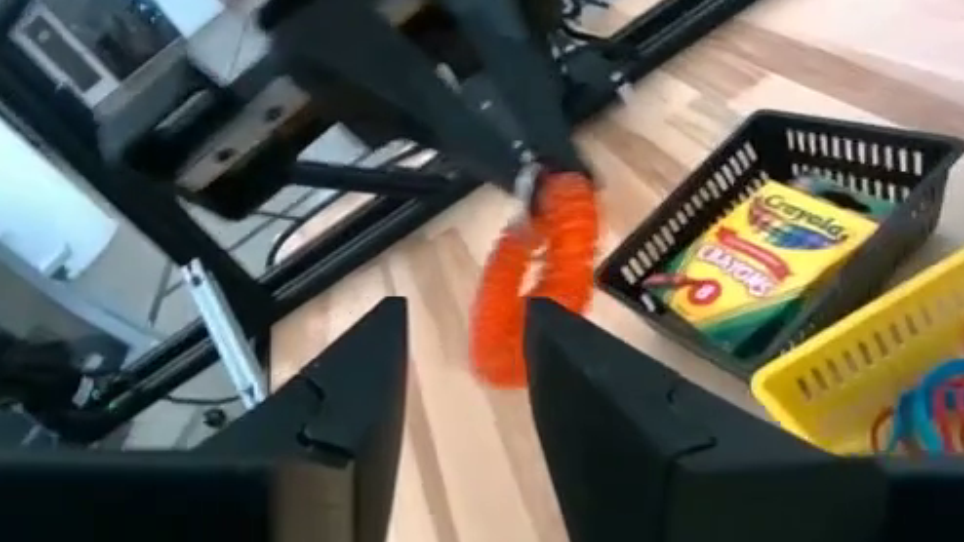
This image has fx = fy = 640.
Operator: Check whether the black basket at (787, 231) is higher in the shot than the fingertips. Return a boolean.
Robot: true
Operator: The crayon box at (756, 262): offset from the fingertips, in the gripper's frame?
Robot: 17.2 cm to the right, 8.5 cm down, 20.8 cm forward
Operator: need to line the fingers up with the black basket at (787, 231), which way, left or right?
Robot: right
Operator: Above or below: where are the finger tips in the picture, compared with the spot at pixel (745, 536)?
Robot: above
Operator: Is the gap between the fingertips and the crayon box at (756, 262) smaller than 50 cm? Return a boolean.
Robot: true
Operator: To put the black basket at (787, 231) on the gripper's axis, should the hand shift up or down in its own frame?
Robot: down
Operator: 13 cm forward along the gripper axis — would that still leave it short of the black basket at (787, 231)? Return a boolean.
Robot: true
